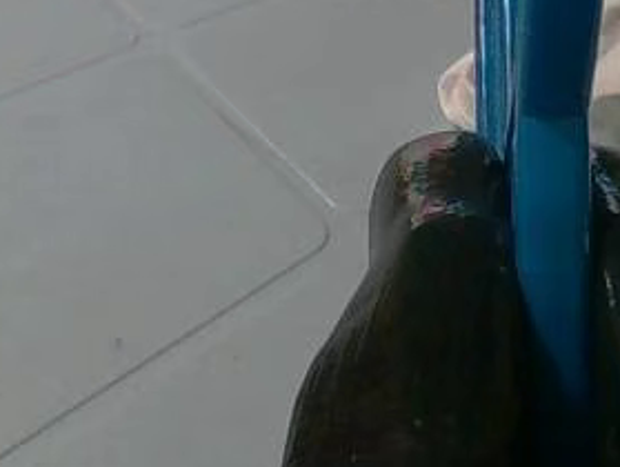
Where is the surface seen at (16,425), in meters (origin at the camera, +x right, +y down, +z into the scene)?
(-0.054, 0.035, 0.189)

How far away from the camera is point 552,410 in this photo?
0.068 m

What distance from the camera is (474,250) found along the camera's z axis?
0.233 feet

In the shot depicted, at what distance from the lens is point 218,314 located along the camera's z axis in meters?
0.208

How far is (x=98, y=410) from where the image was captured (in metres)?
0.191

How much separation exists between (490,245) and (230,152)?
189 mm

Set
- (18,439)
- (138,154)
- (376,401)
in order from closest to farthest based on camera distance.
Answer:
(376,401), (18,439), (138,154)

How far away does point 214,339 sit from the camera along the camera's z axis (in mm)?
203

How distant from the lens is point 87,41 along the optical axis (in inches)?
12.12

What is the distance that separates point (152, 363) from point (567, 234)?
5.59 inches

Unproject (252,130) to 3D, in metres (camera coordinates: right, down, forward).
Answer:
(-0.016, -0.030, 0.263)

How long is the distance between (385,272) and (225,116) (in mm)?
205

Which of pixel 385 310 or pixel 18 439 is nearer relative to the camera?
pixel 385 310

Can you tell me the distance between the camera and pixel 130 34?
0.309m

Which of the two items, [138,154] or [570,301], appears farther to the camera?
[138,154]

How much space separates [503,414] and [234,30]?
0.868 feet

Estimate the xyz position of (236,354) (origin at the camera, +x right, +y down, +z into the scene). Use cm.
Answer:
(-1.4, 2.5, 19.9)

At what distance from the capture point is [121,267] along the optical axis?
22.2 cm

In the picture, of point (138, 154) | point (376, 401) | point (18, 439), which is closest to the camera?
point (376, 401)

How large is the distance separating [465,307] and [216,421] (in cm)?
12.6

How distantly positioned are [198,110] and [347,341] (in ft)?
0.699

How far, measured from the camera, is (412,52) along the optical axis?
0.292 m

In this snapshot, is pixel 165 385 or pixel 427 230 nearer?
pixel 427 230
